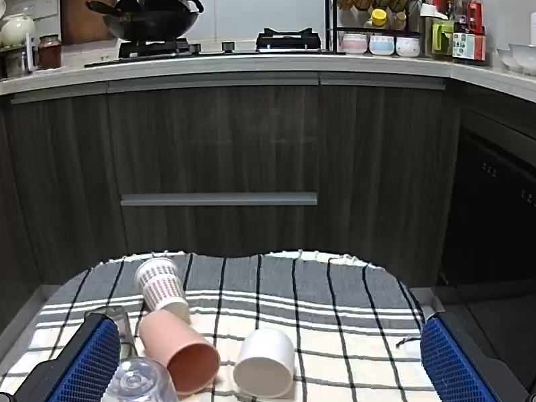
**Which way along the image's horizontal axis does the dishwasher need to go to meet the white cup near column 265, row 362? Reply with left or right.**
left

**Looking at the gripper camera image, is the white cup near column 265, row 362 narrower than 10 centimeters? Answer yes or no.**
yes

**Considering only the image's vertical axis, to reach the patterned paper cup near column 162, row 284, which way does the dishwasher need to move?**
down

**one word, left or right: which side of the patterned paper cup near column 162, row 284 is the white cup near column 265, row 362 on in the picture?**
right

